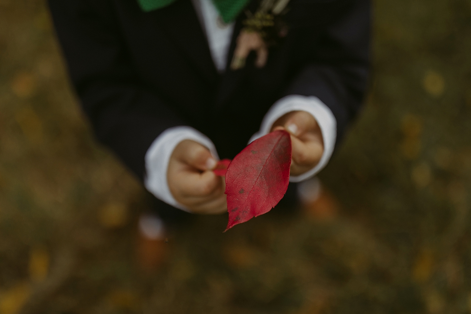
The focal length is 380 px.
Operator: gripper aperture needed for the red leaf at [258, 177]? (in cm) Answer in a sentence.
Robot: The red leaf at [258, 177] measures 4.2 cm across.
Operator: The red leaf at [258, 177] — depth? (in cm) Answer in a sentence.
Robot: From the lens, the red leaf at [258, 177] is about 26.5 cm away.
